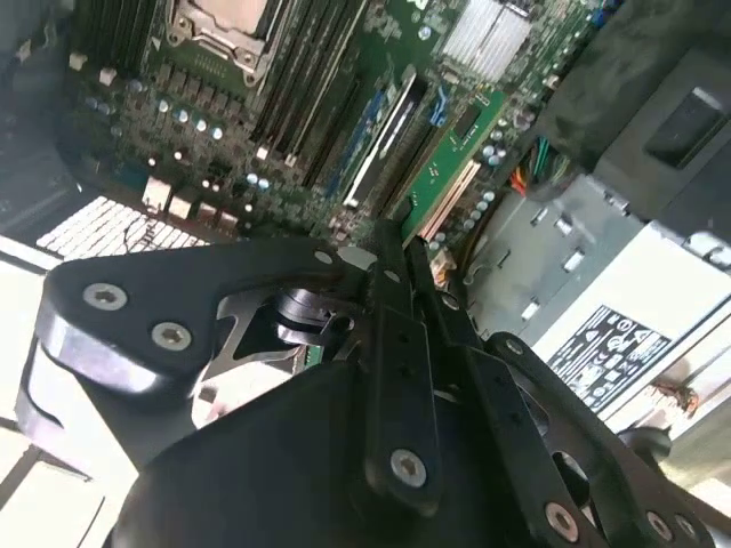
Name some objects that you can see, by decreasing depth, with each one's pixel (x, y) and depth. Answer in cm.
1. green computer motherboard: [328, 119], 32.9 cm
2. silver heat sink: [488, 34], 29.1 cm
3. black plastic part: [39, 192], 27.8 cm
4. black plastic part: [621, 69], 23.8 cm
5. black plastic part: [672, 161], 20.6 cm

